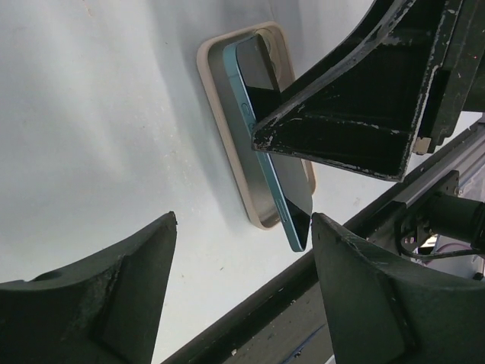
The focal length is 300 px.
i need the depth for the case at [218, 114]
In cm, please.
21.3
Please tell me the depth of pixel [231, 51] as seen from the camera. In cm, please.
16.5
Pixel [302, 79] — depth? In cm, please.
21.8
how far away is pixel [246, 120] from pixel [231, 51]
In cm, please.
3.8
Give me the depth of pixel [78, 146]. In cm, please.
16.5
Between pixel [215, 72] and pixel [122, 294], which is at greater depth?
pixel [215, 72]
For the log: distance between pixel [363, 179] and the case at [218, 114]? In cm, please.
21.1
